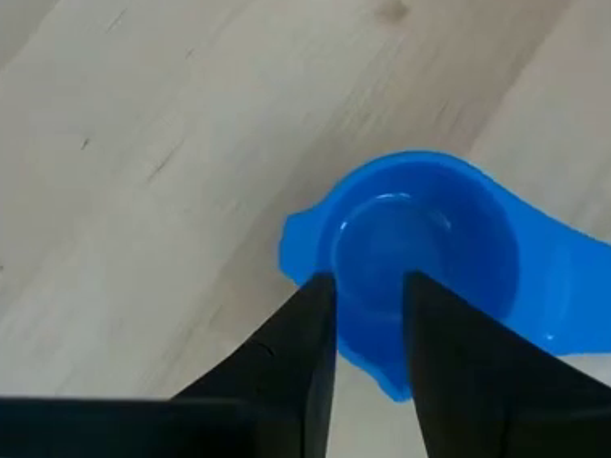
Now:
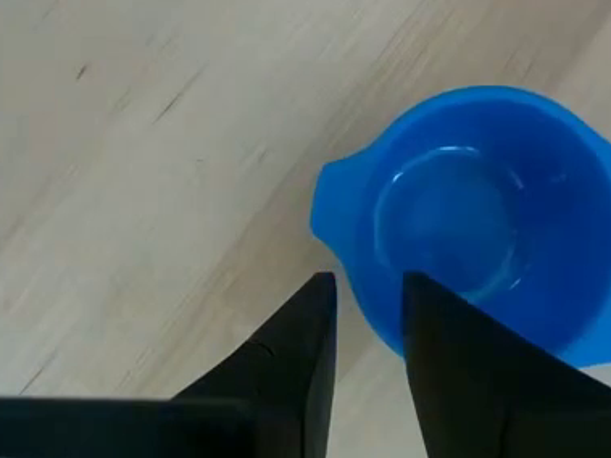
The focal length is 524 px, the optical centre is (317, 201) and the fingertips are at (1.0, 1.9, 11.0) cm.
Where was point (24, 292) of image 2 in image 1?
[41, 326]
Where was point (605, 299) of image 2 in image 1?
[511, 311]
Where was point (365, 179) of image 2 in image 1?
[321, 227]
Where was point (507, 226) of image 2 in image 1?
[436, 255]
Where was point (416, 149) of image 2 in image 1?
[362, 197]
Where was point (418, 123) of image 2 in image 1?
[360, 179]
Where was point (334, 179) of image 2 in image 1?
[295, 228]
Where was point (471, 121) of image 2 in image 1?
[404, 177]
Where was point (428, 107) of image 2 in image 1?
[370, 168]
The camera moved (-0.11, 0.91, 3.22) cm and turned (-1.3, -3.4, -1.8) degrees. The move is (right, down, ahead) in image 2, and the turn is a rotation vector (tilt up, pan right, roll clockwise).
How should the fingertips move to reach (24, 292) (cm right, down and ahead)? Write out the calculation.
In image 1: (41, 326)
Lens distortion: small
Corrected for the turn = (41, 326) rotated by (1.3, 3.4, 1.8) degrees = (77, 302)
Disparity in x = 77 - 24 = 53 px
Pixels from centre = 77 - 317 = -240 px
Depth = (focal length * move right - pixels from centre * move ahead) / disparity = (524 * (-0.11) - (-240) * 3.22) / 53 = (-57.64 - (-772.8)) / 53 = 715.16 / 53 = 13.5 cm
Right of the camera = (x - centre x) * depth / focal length = (24 - 317) * 13.5 / 524 = -7.5 cm
Down from the camera = (y - centre y) * depth / focal length = (292 - 201) * 13.5 / 524 = 2.3 cm
From the fingertips = (right, down, depth) - fingertips = (-7.5, 2.3, 13.5) - (1.0, 1.9, 11.0) = (-8.5, 0.4, 2.5) cm
Between the fingers? no
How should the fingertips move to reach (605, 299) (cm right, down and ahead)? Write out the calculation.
In image 1: (511, 311)
Lens distortion: small
Corrected for the turn = (511, 311) rotated by (1.3, 3.4, 1.8) degrees = (543, 308)
Disparity in x = 543 - 605 = -62 px
Pixels from centre = 543 - 317 = 226 px
Depth = (focal length * move right - pixels from centre * move ahead) / disparity = (524 * (-0.11) - 226 * 3.22) / (-62) = (-57.64 - 727.72) / (-62) = -785.36 / (-62) = 12.7 cm
Right of the camera = (x - centre x) * depth / focal length = (605 - 317) * 12.7 / 524 = 7.0 cm
Down from the camera = (y - centre y) * depth / focal length = (299 - 201) * 12.7 / 524 = 2.4 cm
From the fingertips = (right, down, depth) - fingertips = (7.0, 2.4, 12.7) - (1.0, 1.9, 11.0) = (6.0, 0.5, 1.7) cm
Between the fingers? no
